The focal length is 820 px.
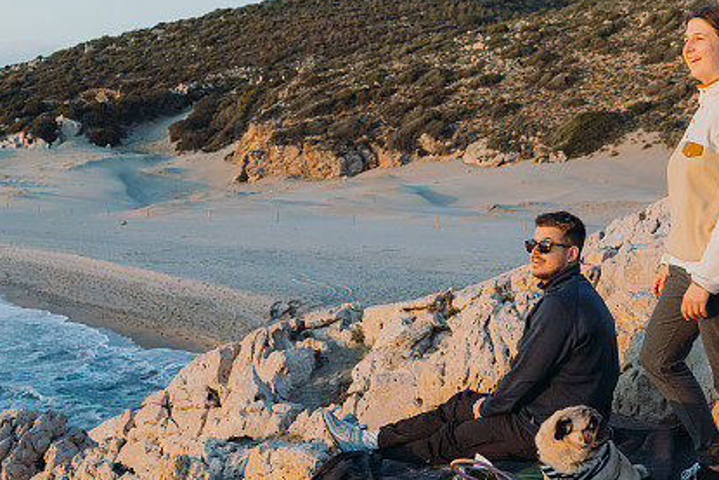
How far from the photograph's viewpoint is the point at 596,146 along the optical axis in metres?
27.5

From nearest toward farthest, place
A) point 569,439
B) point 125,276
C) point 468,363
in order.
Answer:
point 569,439
point 468,363
point 125,276

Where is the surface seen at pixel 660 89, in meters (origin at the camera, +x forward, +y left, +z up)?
(29.49, -11.16, 5.58)

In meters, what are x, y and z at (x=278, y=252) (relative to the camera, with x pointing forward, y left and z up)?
(19.37, 1.85, -0.27)

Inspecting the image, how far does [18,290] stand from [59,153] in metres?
22.1

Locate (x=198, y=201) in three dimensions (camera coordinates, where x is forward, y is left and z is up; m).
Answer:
(29.30, 5.55, 1.35)

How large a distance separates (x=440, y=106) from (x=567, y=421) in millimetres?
30794

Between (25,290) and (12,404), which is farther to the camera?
(25,290)

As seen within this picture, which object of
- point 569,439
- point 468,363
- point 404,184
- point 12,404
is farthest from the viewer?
point 404,184

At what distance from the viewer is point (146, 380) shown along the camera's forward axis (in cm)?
1289

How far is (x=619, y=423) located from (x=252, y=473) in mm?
2513

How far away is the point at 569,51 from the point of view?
35.3 meters

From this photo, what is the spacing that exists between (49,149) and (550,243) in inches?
1561

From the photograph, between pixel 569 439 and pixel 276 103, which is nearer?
pixel 569 439

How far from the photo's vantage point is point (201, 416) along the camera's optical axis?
23.2 feet

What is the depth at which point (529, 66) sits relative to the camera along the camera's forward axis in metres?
35.0

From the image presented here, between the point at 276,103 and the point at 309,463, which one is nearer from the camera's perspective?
the point at 309,463

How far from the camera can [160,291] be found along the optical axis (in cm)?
1713

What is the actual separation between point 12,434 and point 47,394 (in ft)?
18.7

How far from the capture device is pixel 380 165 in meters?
32.0

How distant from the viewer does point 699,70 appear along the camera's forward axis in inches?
147

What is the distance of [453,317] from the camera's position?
7.06 meters

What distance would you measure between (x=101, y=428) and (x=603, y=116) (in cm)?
2418
